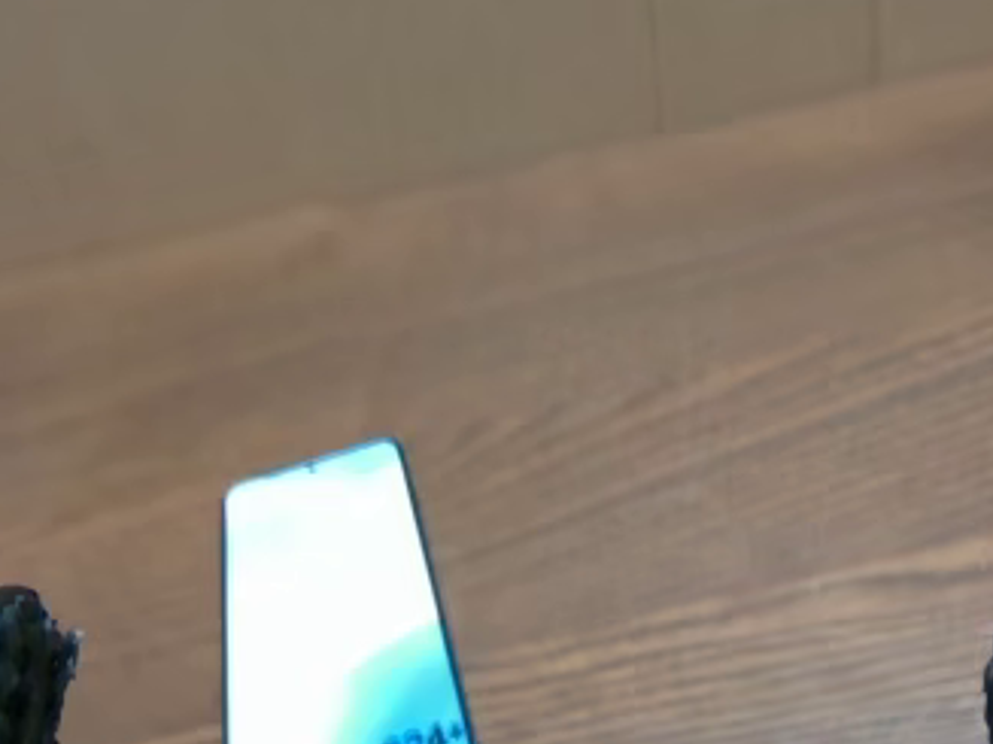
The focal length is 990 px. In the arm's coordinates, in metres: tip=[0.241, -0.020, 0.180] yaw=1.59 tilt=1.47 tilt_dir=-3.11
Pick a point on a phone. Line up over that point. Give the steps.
Phone: at (350, 736)
Going straight down, the gripper lands: below the image
Gap right in the image ~ -0.085 m
Gap up in the image ~ 0.119 m
Image right, in the arm's axes = (cos(yaw), sin(yaw)) = (cos(1.59), sin(1.59)) = (-0.019, 1.000)
Image up, in the arm's axes = (-sin(yaw), cos(yaw)) = (-1.000, -0.019)
Move = gap right * image right + gap up * image up = -0.085 * (-0.019, 1.000) + 0.119 * (-1.000, -0.019) = (-0.117, -0.087) m
Goal = tip + move = (0.241, -0.020) + (-0.117, -0.087) = (0.124, -0.107) m
Distance to move = sqrt((-0.117)**2 + (-0.087)**2) = 0.146 m
Lined up before the move (within 0.02 m)? 0.146 >= 0.02, so no
